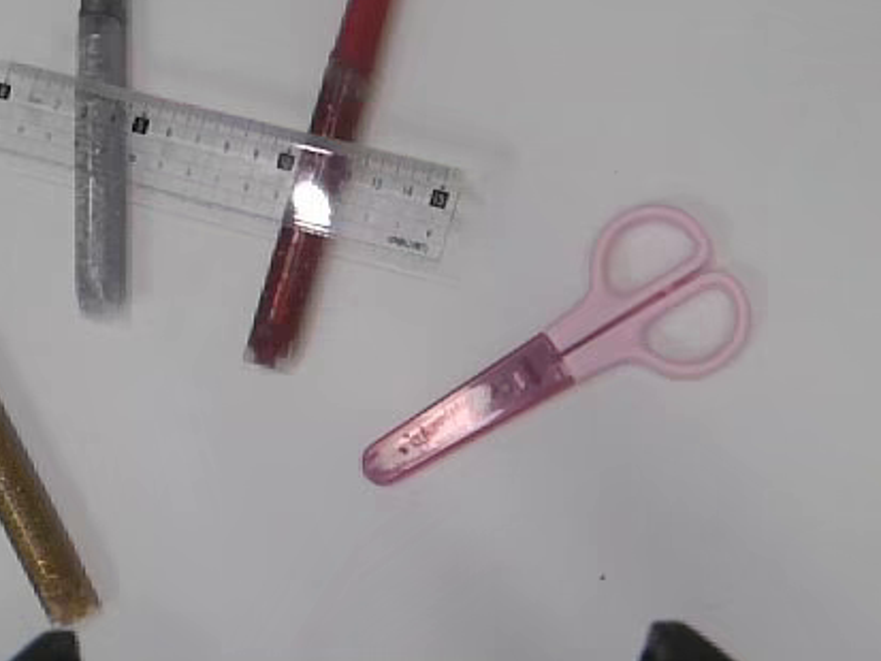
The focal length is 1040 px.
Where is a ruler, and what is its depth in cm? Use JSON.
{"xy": [195, 156], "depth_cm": 33.1}
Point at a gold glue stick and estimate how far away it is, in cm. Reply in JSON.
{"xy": [20, 497], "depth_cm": 33.9}
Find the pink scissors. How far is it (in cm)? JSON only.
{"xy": [602, 333], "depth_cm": 31.4}
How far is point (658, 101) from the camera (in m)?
0.316
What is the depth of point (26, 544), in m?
0.336
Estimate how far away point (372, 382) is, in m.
0.329
